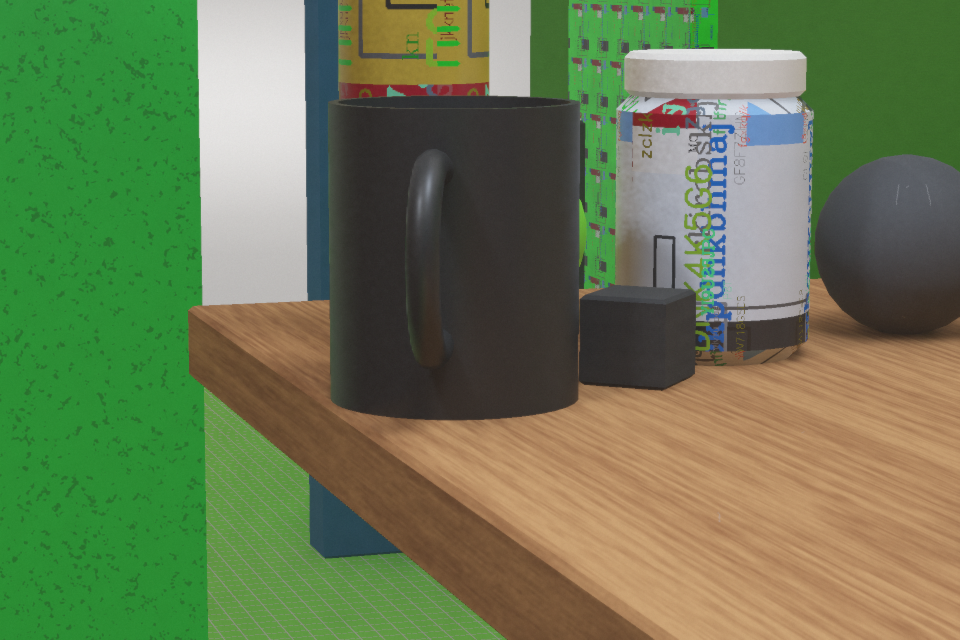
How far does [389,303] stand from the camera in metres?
0.710

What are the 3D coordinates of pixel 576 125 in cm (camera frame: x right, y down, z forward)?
(3.0, -6.0, 72.5)

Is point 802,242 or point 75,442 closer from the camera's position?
point 802,242

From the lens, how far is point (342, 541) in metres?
3.298

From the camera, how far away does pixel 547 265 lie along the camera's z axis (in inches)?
28.18

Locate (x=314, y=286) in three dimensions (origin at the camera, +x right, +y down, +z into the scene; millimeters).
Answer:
(-230, -46, 3271)

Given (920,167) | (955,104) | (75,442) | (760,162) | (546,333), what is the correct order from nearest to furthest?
(546,333), (760,162), (920,167), (75,442), (955,104)

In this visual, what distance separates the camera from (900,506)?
59.7 centimetres

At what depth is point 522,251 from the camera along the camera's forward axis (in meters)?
0.709

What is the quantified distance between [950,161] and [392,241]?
3.844 metres

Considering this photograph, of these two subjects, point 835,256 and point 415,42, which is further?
point 835,256

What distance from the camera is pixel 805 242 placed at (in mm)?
815

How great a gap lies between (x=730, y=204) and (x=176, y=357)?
5.203ft

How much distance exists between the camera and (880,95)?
4608 mm

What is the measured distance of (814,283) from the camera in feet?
3.354

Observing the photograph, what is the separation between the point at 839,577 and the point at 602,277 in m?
2.966

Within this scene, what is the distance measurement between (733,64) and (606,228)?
267.6cm

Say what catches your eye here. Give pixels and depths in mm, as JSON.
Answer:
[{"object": "mug", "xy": [460, 255], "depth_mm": 703}, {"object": "ball", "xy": [894, 244], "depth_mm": 843}]
